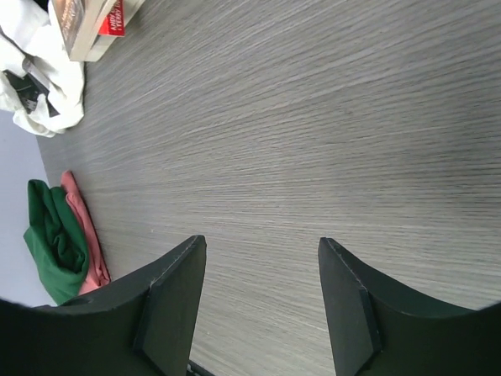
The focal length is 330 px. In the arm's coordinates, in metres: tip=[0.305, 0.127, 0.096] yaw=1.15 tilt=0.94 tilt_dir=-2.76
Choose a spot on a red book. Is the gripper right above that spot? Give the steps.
Red book: at (113, 23)
Where the gripper would land: (355, 205)
Offset right in the picture ≈ -0.236 m
Offset up in the picture ≈ 0.133 m
Picture right, in the arm's axes = (cos(yaw), sin(yaw)) = (cos(1.15), sin(1.15)) = (0.408, 0.913)
Picture up, in the arm's axes = (-sin(yaw), cos(yaw)) = (-0.913, 0.408)
Move = offset right × picture right + offset up × picture up = -0.236 × (0.408, 0.913) + 0.133 × (-0.913, 0.408) = (-0.218, -0.161) m
Target = tip + move = (0.305, 0.127) + (-0.218, -0.161) = (0.087, -0.034) m
Length of the move = √((-0.218)² + (-0.161)²) = 0.271 m
Lined up (within 0.02 m)? 0.271 ≥ 0.02, so no
